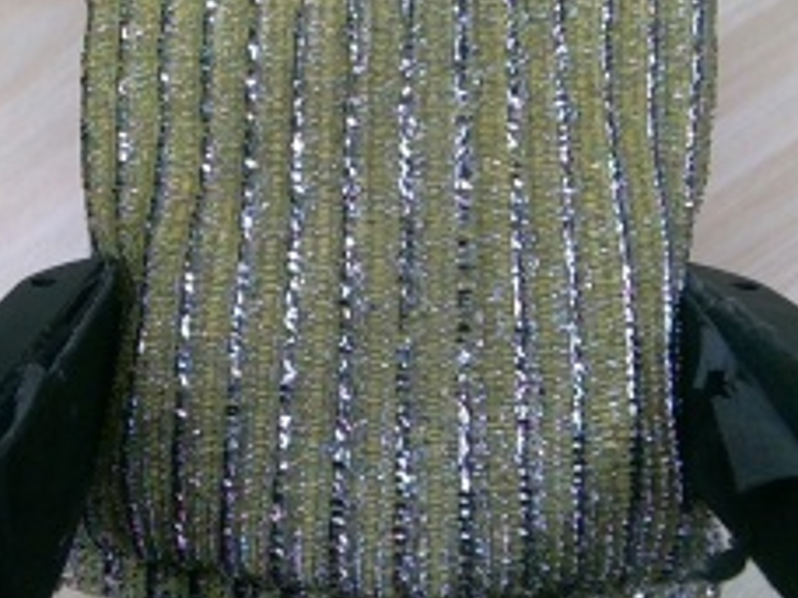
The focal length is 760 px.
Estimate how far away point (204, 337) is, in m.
0.087
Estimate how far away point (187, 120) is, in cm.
9.0
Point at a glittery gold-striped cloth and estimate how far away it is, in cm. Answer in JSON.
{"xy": [404, 36], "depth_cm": 8.7}
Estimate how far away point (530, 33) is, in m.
0.087
